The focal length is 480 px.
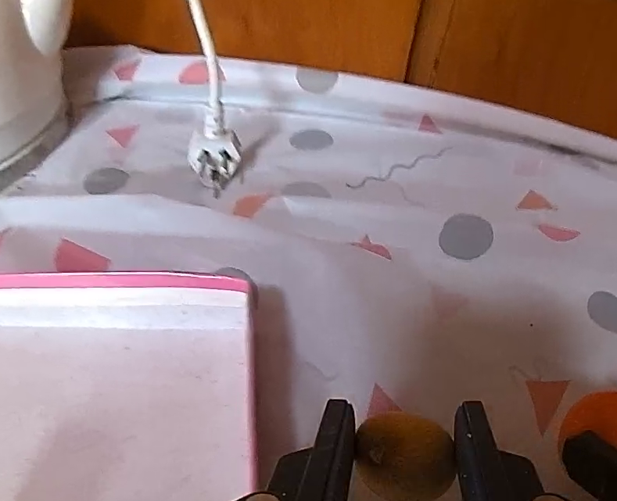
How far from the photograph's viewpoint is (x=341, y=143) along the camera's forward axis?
0.335m

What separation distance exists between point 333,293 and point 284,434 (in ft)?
0.240

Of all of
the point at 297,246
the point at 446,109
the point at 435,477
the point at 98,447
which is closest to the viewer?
the point at 435,477

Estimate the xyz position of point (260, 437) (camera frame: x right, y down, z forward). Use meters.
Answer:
(-0.021, 0.071, 0.176)

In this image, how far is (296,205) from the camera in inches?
10.41

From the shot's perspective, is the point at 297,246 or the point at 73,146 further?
the point at 73,146

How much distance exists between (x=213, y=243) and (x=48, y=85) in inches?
7.92

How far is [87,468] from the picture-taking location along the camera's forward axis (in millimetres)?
161

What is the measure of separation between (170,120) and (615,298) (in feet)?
1.092

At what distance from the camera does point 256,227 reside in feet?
0.792

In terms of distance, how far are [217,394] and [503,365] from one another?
0.443ft

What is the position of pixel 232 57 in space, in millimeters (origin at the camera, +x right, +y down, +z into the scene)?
(-69, -163, 383)

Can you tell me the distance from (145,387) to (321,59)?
0.293 m

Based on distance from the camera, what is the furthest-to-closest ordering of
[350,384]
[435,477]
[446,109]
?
[446,109]
[350,384]
[435,477]

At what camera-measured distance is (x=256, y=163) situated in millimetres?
314

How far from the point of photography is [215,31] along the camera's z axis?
1.215 feet

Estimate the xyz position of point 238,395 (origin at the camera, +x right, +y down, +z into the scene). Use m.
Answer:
(-0.030, 0.058, 0.189)

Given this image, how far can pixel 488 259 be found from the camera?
0.855 ft

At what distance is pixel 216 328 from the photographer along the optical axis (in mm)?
210

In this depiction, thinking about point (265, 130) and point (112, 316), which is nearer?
point (112, 316)

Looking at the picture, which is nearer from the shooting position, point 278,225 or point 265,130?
point 278,225

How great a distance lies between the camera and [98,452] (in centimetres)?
16.7

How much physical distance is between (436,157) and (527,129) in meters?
0.098
